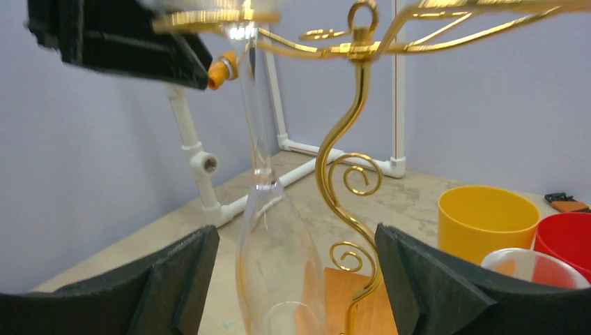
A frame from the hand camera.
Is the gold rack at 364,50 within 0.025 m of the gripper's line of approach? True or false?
false
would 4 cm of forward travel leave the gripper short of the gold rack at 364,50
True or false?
true
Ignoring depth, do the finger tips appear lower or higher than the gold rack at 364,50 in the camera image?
lower
